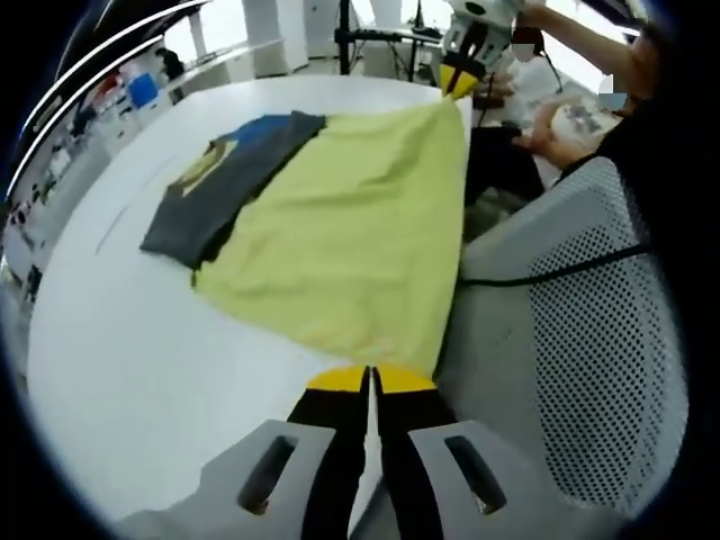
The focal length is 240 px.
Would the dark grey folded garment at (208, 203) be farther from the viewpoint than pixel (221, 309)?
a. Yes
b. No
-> a
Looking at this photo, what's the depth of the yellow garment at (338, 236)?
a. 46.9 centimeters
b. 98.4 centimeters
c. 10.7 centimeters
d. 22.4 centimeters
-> d
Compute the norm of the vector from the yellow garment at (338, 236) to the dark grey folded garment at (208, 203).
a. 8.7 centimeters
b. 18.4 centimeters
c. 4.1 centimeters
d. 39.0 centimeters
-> b
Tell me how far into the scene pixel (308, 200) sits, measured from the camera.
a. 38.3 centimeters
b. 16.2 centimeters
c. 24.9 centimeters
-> c
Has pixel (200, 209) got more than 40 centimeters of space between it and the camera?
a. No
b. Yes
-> a
